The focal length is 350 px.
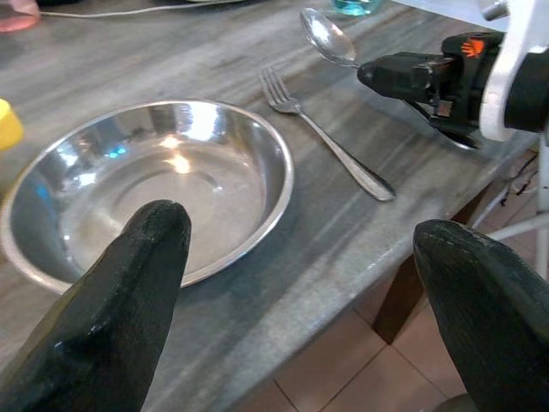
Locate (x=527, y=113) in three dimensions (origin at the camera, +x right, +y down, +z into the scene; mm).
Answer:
(140, -51, 192)

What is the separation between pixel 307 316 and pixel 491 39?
0.19 metres

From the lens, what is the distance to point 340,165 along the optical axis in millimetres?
251

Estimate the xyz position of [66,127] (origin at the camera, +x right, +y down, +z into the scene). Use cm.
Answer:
(-17.6, -6.5, 28.9)

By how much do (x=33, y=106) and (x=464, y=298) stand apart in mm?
373

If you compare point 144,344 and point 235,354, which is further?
point 235,354

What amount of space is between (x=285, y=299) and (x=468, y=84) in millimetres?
168

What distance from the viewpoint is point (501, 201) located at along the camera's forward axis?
46.28 inches

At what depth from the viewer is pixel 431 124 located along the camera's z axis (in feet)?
0.81

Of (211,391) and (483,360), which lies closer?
(483,360)

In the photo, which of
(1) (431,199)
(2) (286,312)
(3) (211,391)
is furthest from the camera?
(1) (431,199)

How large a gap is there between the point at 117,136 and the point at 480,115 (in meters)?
0.24

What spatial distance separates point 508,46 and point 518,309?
182 millimetres

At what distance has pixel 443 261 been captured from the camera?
0.08 m

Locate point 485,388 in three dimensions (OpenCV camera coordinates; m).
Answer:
(0.042, 0.037, 0.069)

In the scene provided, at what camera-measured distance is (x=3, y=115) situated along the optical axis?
211mm

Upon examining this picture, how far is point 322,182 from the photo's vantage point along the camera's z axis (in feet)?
0.79

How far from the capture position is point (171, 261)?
0.285ft

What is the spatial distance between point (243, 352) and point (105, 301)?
0.12m

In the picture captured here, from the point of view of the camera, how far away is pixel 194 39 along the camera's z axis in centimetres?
41.2

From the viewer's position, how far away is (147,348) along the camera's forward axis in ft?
0.23

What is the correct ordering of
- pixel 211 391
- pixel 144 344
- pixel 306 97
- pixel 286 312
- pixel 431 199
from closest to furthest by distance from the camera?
pixel 144 344
pixel 211 391
pixel 286 312
pixel 431 199
pixel 306 97

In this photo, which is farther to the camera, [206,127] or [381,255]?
[206,127]
